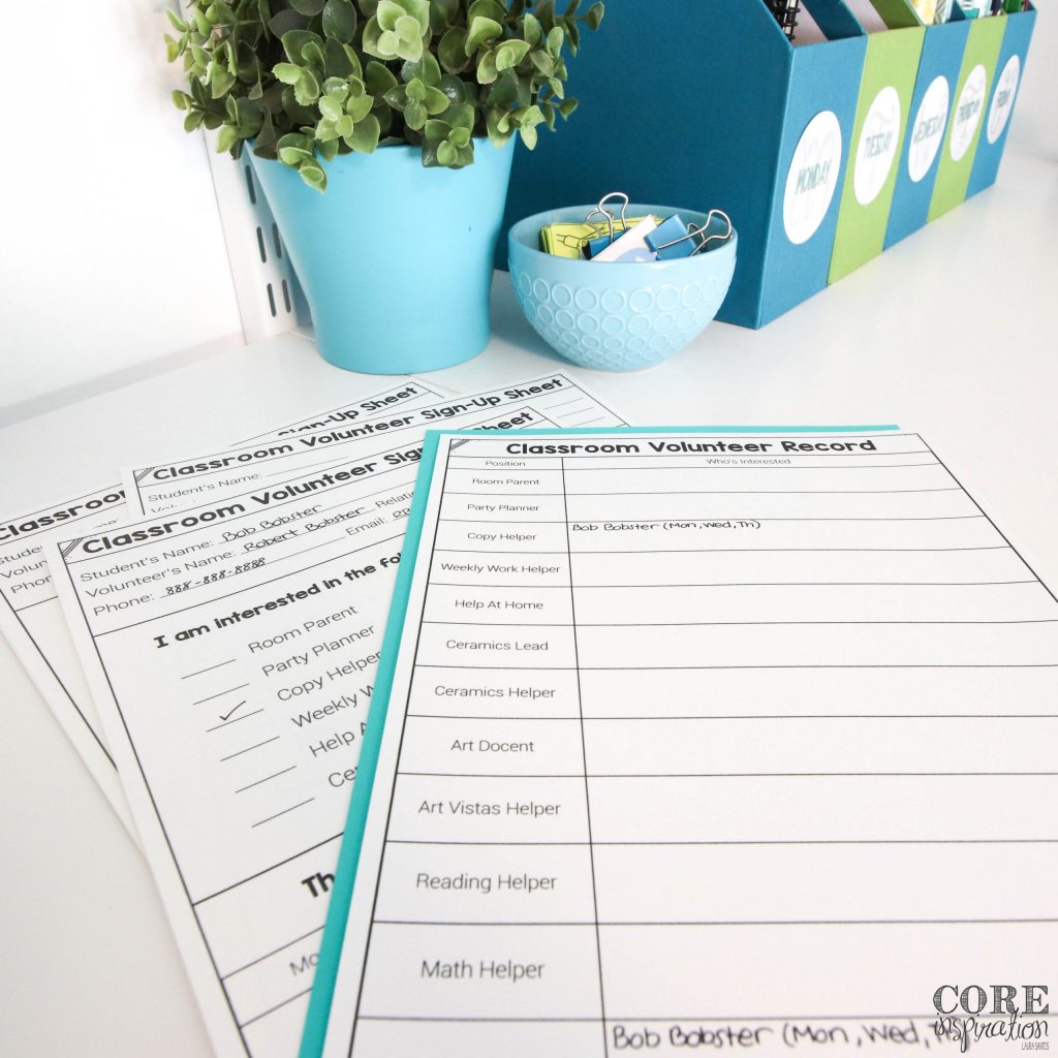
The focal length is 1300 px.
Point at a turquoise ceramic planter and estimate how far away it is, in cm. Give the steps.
Pixel: (395, 254)
Endpoints: (251, 157), (479, 351)
Span in the image = √((479 − 251)² + (351 − 157)²) = 299 px
Actual span ≈ 15.5 cm
Distance = focal length × actual span ÷ span in the image = 1300 × 15.5 ÷ 299 = 67.4 cm
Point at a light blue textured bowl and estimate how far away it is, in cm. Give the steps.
Pixel: (618, 294)
Endpoints: (515, 290), (723, 297)
Span in the image = √((723 − 515)² + (297 − 290)²) = 208 px
Actual span ≈ 10.8 cm
Distance = focal length × actual span ÷ span in the image = 1300 × 10.8 ÷ 208 = 67.5 cm
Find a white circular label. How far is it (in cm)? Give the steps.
Pixel: (812, 177)
Endpoints: (796, 245), (829, 111)
Span in the image = √((829 − 796)² + (245 − 111)²) = 138 px
Actual span ≈ 7.8 cm
Distance = focal length × actual span ÷ span in the image = 1300 × 7.8 ÷ 138 = 73.5 cm
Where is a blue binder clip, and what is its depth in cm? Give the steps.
Pixel: (687, 237)
Endpoints: (649, 246), (732, 224)
Span in the image = √((732 − 649)² + (246 − 224)²) = 86 px
Actual span ≈ 4.6 cm
Distance = focal length × actual span ÷ span in the image = 1300 × 4.6 ÷ 86 = 69.5 cm
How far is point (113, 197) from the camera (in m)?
0.682
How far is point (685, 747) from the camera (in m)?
0.471
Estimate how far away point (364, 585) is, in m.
0.542
